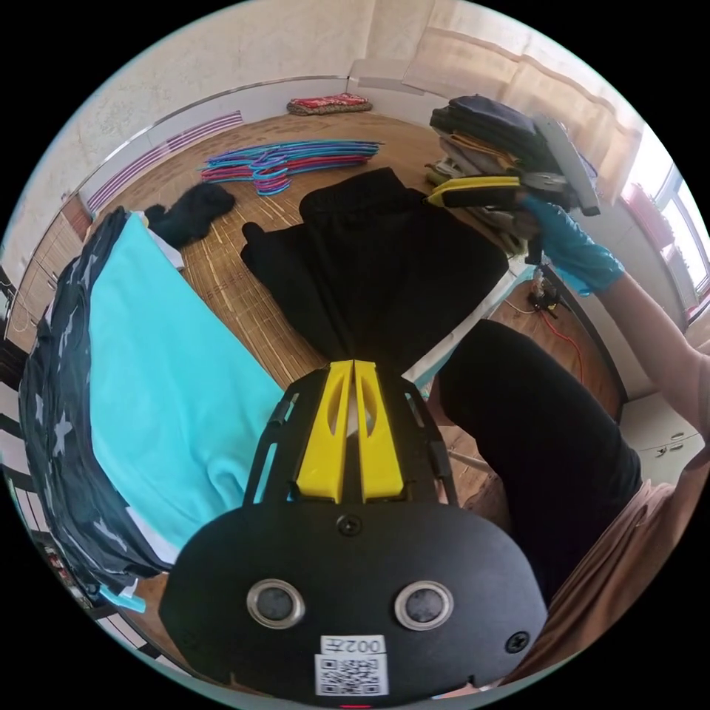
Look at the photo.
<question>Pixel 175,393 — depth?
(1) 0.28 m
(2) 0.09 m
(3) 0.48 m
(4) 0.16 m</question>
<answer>4</answer>
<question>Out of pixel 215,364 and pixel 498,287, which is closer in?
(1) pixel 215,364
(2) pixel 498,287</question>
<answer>1</answer>
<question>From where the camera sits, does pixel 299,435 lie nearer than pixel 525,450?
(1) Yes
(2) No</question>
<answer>1</answer>
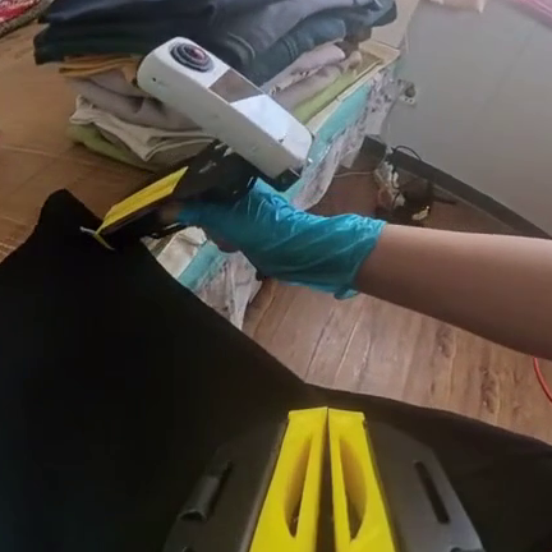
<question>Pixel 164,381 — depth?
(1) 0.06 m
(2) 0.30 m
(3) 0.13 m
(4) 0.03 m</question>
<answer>2</answer>
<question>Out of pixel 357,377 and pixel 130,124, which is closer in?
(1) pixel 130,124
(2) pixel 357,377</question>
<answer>1</answer>
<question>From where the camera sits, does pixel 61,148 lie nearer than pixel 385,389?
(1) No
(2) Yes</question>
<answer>2</answer>
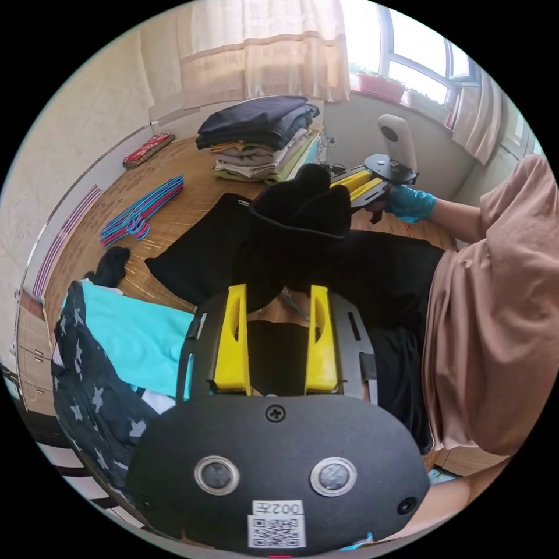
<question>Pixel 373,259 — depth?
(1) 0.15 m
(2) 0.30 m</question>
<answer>2</answer>
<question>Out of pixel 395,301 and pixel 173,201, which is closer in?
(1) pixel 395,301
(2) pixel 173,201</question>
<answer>1</answer>
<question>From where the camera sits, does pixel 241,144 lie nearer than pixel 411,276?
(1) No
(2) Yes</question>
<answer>1</answer>
